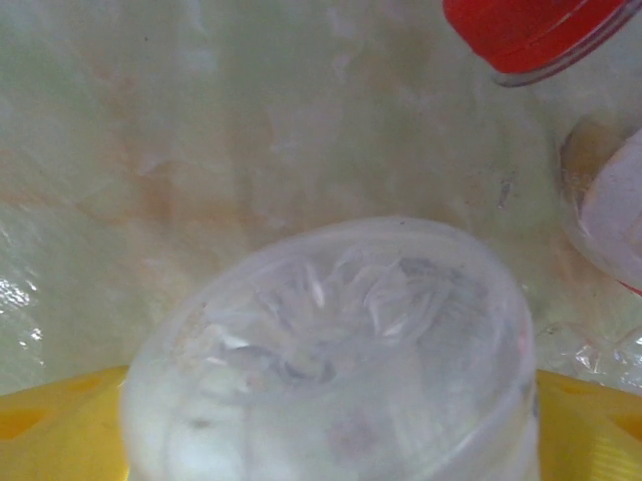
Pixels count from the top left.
Operator question: is the red cap at column 520, row 35 to the gripper's left in this view? No
What depth would a depth sensor at the camera report for the red cap at column 520, row 35 (centimetres)? Number only. 6.4
Figure out if the end effector must move up or down in its own image frame to point at the red cap at column 520, row 35. up
